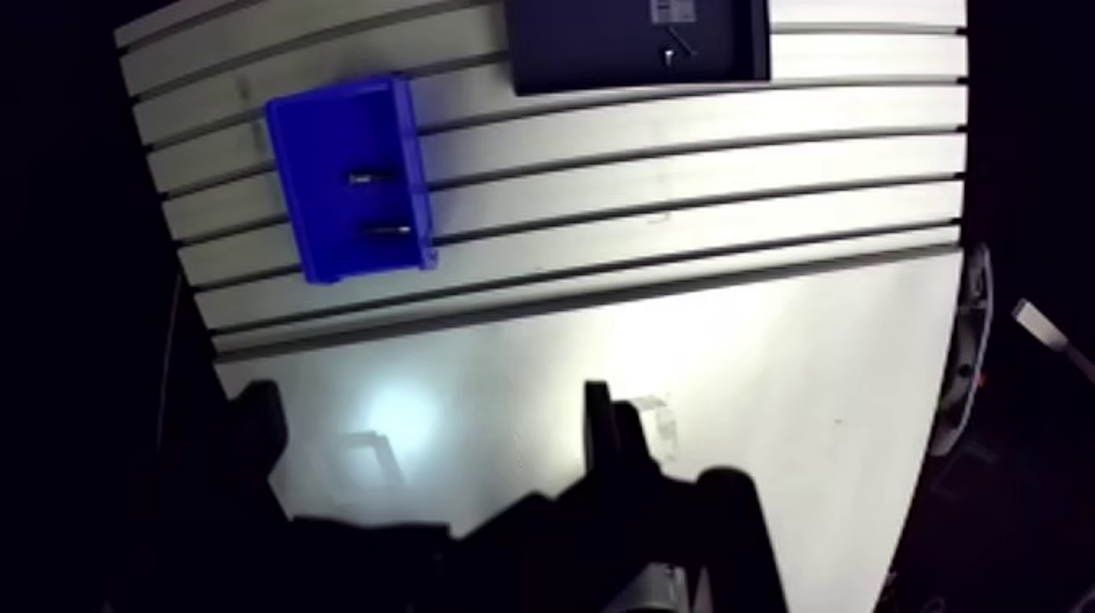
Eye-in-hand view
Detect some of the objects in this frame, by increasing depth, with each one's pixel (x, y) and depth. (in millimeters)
1. black tray: [554, 44]; 464 mm
2. blue plastic bin: [349, 163]; 508 mm

